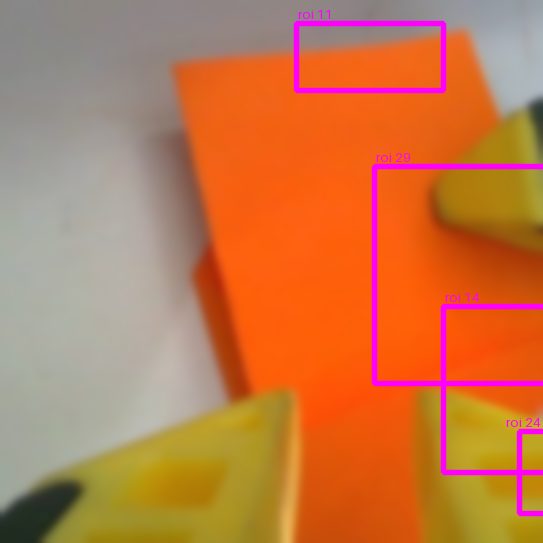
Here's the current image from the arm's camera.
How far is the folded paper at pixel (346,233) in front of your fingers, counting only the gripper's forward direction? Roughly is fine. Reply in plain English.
80 mm or so.

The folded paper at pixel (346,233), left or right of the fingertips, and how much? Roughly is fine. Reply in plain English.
Best guess: 2 mm left.

